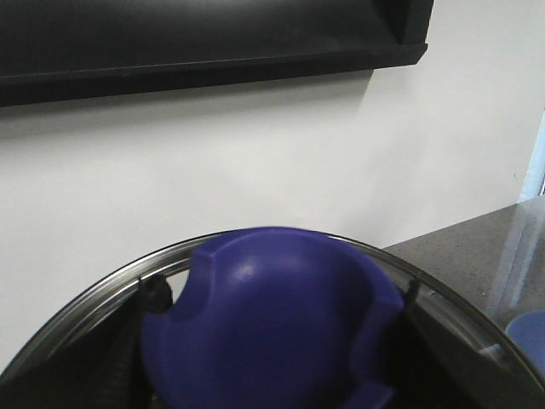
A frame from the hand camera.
Depth reading at pixel x=237, y=75? Answer in mm. Number only.
373

which one is more distant pixel x=297, y=335 or pixel x=77, y=391
pixel x=297, y=335

Work out whether pixel x=14, y=30 or pixel x=444, y=62 is the more distant one.
pixel x=444, y=62

What's the additional depth of pixel x=461, y=129 compared with pixel x=419, y=41? Answer in mm. Number only.
195

I'm wondering how far pixel x=419, y=41 is from pixel x=297, y=335. Answer in mm. Number only.
428

What distance is there between pixel x=77, y=391 and pixel x=444, y=62? Answer in mm. Number only.
609

Work out how far pixel x=14, y=30 is from pixel x=461, y=129. Answer in mm. Number only.
588

